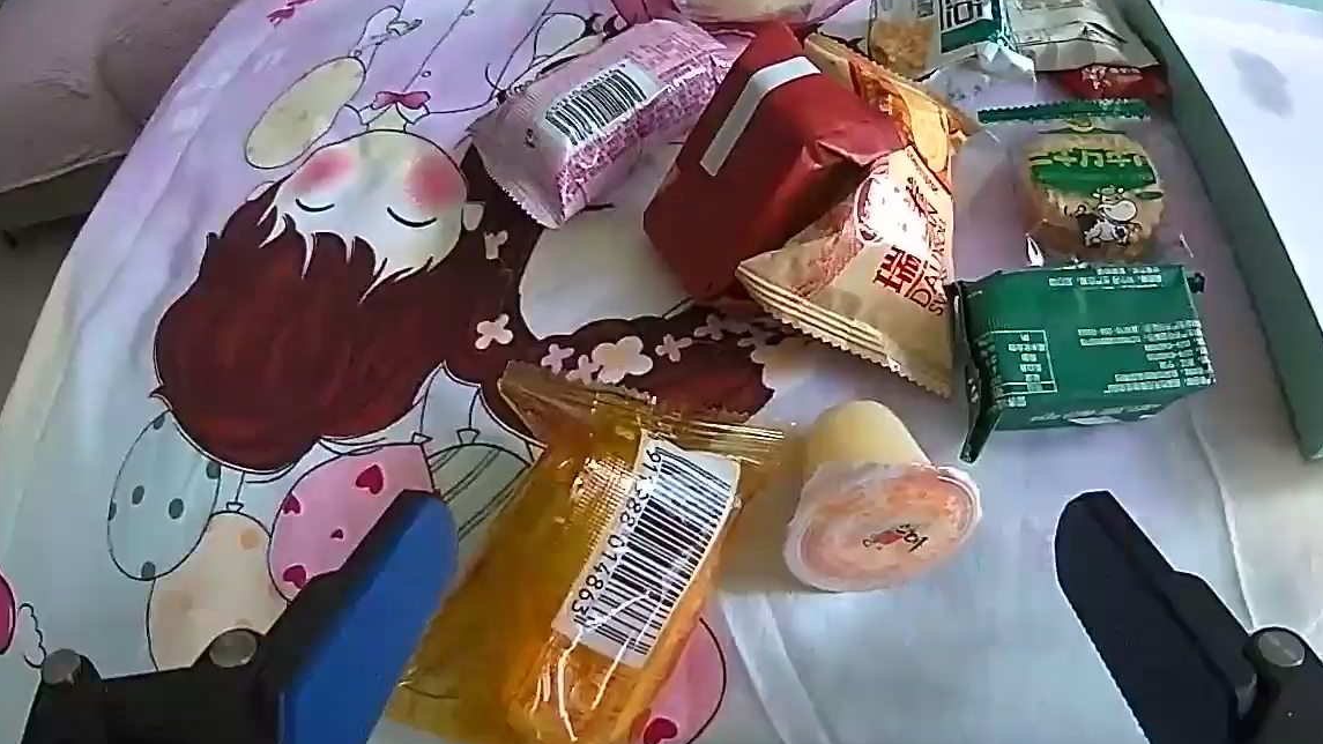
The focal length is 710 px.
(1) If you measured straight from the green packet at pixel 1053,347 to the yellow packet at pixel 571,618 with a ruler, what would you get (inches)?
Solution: Roughly 5.3in.
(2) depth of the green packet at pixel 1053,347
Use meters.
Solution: Looks like 0.174m.
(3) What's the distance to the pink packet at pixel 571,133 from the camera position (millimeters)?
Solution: It's about 214mm away.
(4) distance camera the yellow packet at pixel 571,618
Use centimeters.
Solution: The camera is 12.4cm from the yellow packet at pixel 571,618.
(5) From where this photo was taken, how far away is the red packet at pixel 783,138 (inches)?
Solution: Depth: 7.3in.
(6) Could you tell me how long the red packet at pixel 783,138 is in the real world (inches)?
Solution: Maybe 2.9in.
